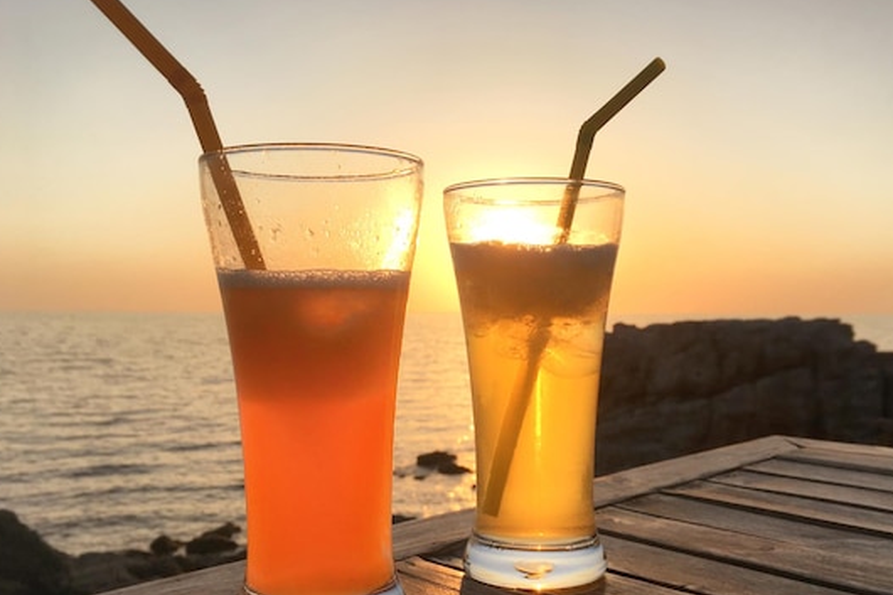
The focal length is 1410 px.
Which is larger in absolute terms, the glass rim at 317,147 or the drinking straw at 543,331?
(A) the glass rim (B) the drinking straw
B
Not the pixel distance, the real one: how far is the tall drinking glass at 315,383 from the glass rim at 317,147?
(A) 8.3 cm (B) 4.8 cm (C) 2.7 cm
A
